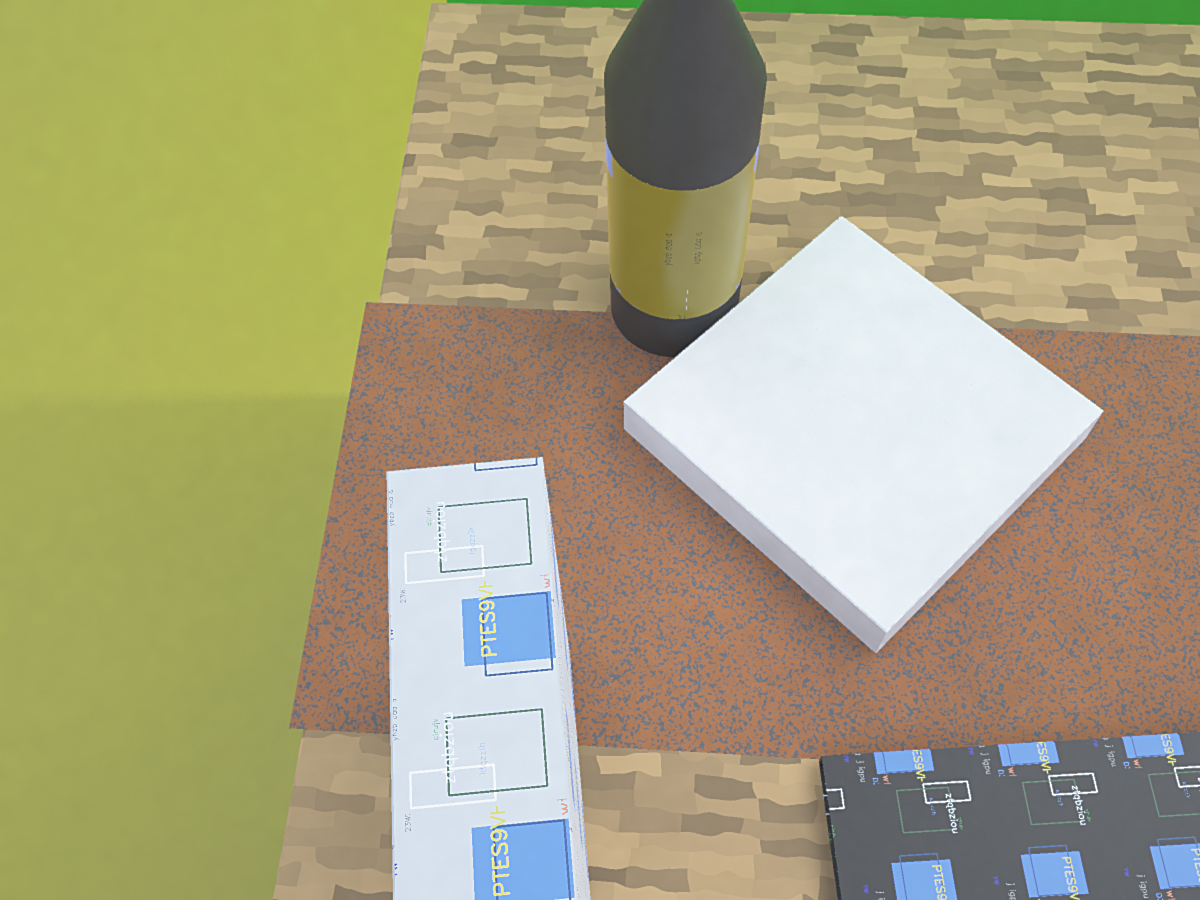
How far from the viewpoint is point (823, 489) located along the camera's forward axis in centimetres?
66.6

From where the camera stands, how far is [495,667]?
0.426m

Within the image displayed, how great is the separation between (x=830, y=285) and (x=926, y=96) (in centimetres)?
19.2

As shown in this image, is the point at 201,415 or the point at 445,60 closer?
the point at 445,60

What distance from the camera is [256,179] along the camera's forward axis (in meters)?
1.728

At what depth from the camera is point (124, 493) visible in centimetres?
151.1

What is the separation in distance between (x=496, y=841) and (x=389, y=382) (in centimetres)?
38.7

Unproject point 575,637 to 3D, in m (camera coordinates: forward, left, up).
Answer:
(0.666, 0.013, -0.097)

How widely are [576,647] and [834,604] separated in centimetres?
13.4

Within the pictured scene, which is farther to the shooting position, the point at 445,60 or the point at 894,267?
the point at 445,60

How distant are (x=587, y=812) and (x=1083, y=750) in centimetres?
24.2

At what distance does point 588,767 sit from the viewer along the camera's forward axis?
634 millimetres

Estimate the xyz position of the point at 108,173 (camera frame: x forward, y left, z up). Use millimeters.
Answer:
(1739, 667, 375)

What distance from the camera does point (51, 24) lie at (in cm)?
187.3

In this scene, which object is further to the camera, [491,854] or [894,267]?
[894,267]

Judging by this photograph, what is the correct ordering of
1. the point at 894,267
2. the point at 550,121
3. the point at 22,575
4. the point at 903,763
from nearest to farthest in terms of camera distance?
the point at 903,763 < the point at 894,267 < the point at 550,121 < the point at 22,575

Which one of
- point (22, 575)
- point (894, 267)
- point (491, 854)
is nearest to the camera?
point (491, 854)

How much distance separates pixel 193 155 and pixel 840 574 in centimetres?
137.8

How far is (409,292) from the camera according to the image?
2.527ft

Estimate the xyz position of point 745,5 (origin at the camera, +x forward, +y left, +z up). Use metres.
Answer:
(0.977, -0.111, 0.339)

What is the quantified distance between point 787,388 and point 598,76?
28.2 centimetres

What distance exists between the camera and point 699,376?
699 mm

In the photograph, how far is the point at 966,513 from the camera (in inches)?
25.88
